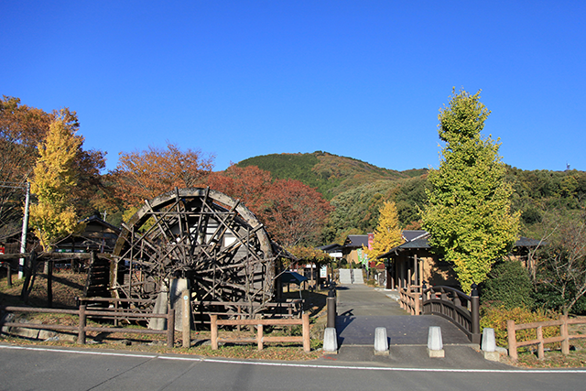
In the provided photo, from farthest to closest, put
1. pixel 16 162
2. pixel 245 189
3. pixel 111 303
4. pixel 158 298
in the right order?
pixel 245 189 → pixel 16 162 → pixel 111 303 → pixel 158 298

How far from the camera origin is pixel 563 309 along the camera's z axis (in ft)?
49.1

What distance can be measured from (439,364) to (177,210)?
11754 millimetres

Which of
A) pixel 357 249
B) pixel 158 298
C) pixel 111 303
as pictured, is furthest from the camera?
pixel 357 249

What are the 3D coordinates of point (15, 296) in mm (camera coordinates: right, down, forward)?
(-12213, 4427, 16719)

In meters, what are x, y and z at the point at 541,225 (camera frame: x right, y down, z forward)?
(13.81, 1.68, 21.12)

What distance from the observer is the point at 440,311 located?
527 inches

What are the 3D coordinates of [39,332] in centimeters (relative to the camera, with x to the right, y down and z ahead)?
(-735, 399, 1105)

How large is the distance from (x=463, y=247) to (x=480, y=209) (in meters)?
1.64

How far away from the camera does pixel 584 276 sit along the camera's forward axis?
588 inches

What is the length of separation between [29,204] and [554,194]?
5413 cm

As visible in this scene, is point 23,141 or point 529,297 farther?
point 23,141

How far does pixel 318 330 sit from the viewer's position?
512 inches

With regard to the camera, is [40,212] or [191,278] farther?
[40,212]

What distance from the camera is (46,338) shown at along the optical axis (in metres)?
11.0

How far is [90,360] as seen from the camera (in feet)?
26.5

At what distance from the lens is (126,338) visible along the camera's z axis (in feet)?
40.7

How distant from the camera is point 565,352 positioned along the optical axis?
10008 millimetres

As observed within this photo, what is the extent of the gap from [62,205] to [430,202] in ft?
60.4

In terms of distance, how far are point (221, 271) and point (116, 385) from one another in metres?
8.87

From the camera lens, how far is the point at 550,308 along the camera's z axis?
49.5ft

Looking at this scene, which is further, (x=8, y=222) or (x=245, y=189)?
(x=245, y=189)

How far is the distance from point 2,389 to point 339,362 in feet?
20.8
